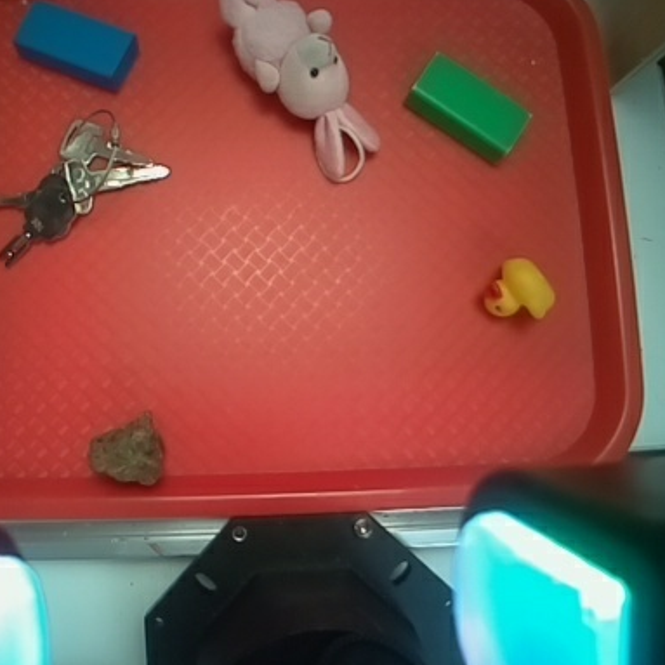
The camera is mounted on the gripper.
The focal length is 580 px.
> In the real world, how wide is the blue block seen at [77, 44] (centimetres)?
Roughly 3.4 centimetres.
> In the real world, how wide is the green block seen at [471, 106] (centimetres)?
Roughly 3.7 centimetres.
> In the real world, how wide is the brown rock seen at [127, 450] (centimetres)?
Roughly 3.7 centimetres.
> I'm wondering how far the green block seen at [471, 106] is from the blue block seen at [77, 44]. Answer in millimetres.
About 215 millimetres apart.
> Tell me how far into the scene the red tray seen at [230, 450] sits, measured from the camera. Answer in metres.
About 0.296 metres from the camera.
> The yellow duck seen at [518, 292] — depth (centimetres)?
Roughly 29.2 centimetres from the viewpoint.
